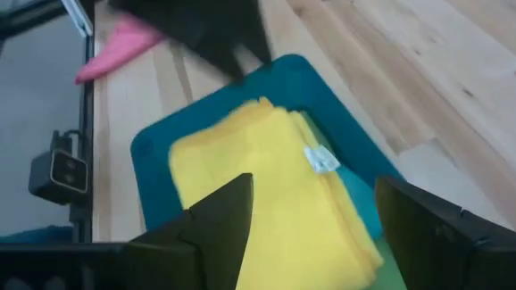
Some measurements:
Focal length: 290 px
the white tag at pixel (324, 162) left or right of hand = Right.
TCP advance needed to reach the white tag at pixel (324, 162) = 3 inches.
